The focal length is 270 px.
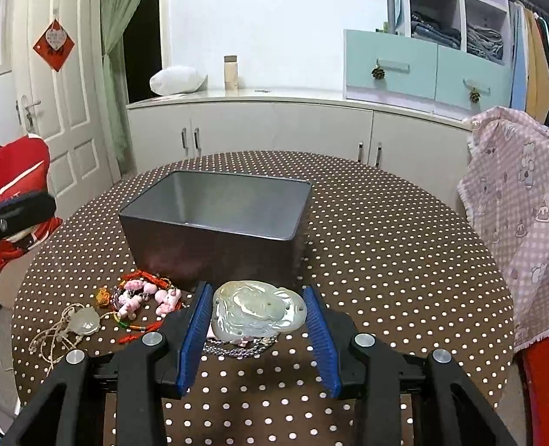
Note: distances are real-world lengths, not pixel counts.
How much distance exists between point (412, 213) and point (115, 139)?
2.444 meters

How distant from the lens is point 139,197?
21.2 cm

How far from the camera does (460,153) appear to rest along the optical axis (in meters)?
0.811

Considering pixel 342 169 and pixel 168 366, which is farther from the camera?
pixel 342 169

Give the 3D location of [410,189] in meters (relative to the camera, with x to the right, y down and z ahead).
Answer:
(0.216, -0.053, 0.384)

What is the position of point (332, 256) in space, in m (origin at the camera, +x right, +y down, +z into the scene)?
(0.056, 0.032, 0.252)

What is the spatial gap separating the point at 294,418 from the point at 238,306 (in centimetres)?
8.4

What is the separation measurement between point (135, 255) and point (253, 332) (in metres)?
0.149

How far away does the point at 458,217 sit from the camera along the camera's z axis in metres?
0.312

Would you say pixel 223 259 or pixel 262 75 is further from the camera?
pixel 262 75

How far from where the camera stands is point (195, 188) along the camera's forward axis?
0.262 meters

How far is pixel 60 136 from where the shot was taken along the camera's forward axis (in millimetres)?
1376

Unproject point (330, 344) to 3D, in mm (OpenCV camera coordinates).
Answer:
(18, 39, 79)

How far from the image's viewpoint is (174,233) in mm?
179

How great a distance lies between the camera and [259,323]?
0.357 ft

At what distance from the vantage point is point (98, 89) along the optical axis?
1.677 metres

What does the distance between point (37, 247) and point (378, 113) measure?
51.55 inches

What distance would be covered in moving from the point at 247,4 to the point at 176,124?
816 millimetres

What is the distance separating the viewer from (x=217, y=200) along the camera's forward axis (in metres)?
0.260

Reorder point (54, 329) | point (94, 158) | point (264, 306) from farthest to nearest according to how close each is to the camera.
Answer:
point (94, 158) > point (54, 329) > point (264, 306)

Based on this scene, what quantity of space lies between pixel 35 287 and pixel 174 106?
1056 mm

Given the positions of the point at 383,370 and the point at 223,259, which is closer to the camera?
the point at 383,370

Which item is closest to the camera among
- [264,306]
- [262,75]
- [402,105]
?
[264,306]
